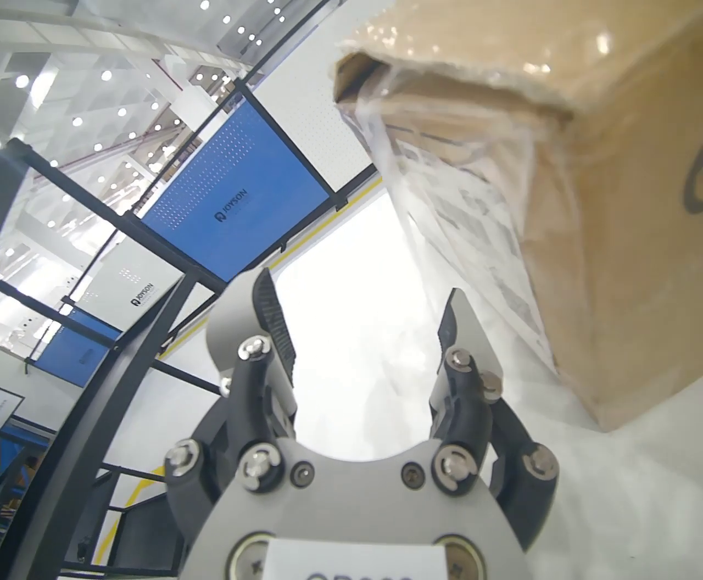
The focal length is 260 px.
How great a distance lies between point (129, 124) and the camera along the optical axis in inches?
160.00

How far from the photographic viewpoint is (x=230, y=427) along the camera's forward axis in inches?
2.67

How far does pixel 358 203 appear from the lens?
2260mm

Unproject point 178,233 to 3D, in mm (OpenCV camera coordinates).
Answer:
(-1653, -530, 2362)

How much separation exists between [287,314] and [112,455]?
3274 mm

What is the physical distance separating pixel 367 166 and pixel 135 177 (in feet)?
14.38

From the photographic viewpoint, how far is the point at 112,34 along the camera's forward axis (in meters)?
2.80

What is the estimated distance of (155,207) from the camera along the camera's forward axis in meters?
2.19

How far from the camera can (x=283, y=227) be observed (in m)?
2.53

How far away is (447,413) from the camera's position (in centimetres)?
8.4

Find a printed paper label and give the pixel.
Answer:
[478, 230]

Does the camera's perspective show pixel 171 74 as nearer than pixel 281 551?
No

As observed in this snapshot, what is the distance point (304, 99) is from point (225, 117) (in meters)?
0.62

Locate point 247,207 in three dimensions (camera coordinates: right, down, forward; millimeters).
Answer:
(-997, -748, 2346)

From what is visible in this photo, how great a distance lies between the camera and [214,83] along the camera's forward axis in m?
4.02

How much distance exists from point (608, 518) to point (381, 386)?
15.0 centimetres

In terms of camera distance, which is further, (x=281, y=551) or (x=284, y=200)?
(x=284, y=200)

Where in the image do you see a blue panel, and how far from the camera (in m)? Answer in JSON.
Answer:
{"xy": [230, 204], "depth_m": 2.293}
